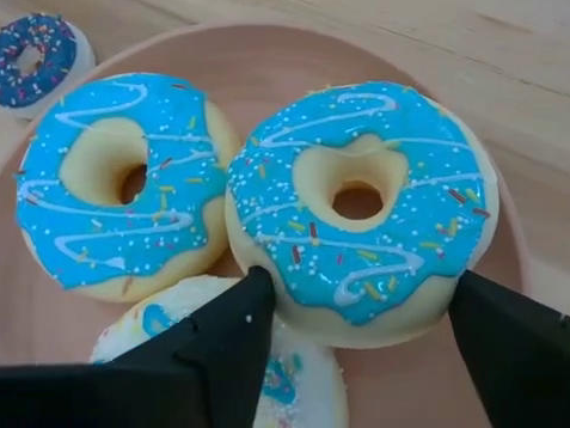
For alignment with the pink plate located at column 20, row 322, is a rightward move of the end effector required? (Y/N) N.
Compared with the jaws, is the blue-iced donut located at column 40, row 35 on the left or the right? Left.
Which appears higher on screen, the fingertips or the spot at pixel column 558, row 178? The spot at pixel column 558, row 178.
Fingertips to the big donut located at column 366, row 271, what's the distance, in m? 0.016 m.
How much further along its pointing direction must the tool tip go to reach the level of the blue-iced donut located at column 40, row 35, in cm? 9.2 cm.
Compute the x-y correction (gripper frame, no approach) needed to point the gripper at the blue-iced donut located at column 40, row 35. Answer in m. Left 0.137 m, up 0.070 m.
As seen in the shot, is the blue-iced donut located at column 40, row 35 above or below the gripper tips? Above.
